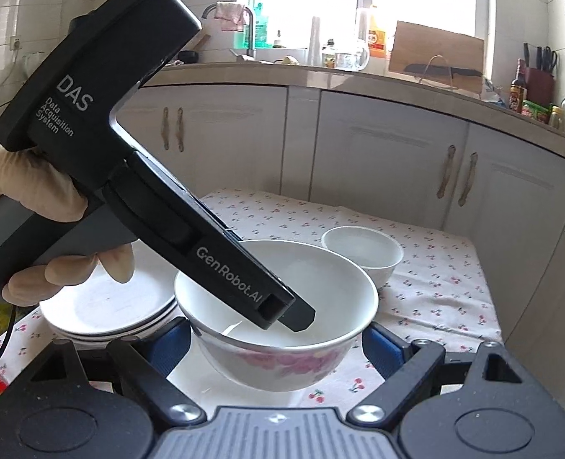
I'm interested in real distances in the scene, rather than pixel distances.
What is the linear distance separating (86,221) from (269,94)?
76.1 centimetres

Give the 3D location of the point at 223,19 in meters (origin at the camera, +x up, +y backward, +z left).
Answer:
(0.829, -1.004, 0.227)

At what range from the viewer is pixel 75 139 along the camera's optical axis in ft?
0.279

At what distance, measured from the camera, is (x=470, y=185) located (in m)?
0.681

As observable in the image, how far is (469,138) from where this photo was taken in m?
0.642

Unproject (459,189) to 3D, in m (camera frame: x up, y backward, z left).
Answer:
(0.108, -0.704, -0.455)

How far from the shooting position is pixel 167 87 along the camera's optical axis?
86.1cm

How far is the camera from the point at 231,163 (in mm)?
908

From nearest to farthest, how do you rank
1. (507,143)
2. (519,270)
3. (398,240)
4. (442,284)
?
(442,284), (398,240), (507,143), (519,270)

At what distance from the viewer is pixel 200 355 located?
0.281 metres

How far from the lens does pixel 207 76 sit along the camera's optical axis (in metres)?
0.772

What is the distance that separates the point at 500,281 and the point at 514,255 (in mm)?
94

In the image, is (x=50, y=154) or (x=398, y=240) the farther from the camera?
(x=398, y=240)

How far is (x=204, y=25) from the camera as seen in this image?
47.04 inches

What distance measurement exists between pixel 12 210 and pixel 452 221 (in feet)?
2.829

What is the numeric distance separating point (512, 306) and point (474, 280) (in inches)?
21.86

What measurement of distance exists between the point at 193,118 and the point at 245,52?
1.657ft

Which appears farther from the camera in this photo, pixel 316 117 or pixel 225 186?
pixel 225 186

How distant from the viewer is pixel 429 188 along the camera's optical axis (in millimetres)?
740

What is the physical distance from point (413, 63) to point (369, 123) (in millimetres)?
478

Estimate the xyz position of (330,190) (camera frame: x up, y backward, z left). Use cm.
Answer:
(10.8, -84.1, -13.0)

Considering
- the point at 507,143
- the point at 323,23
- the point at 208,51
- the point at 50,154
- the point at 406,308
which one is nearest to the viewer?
the point at 50,154

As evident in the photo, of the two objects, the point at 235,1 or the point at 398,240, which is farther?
the point at 235,1
